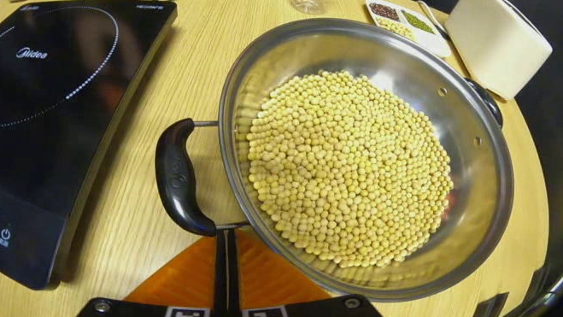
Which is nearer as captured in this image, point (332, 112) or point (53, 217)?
point (53, 217)

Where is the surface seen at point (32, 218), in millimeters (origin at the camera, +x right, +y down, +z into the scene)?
(-156, 55, 121)

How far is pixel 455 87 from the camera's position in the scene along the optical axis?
0.866 ft

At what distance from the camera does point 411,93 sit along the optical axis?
0.961ft

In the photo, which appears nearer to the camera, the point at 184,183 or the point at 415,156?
the point at 184,183

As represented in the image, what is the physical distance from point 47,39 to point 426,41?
57.0 cm

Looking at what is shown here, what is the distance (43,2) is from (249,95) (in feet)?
1.155

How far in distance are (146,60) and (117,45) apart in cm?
3.9

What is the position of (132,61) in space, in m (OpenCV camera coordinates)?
(-0.130, -0.095, 0.201)

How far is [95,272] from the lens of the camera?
16.0cm

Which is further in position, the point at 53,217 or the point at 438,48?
the point at 438,48

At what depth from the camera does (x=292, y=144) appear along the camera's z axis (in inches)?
9.53

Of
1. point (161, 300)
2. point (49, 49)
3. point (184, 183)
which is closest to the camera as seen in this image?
point (161, 300)

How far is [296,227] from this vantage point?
0.694ft

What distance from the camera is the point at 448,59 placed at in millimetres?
415

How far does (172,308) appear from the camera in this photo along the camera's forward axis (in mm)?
71

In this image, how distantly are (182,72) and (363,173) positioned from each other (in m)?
0.223

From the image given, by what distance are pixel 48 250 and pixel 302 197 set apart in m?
0.193

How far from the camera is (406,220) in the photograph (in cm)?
23.0

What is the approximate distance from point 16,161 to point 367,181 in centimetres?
29.3

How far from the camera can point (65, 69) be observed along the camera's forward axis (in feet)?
0.582

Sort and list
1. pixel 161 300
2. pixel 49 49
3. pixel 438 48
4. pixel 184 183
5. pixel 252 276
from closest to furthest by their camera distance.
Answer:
1. pixel 161 300
2. pixel 252 276
3. pixel 184 183
4. pixel 49 49
5. pixel 438 48

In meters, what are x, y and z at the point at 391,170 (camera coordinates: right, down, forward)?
(0.109, 0.016, 0.255)
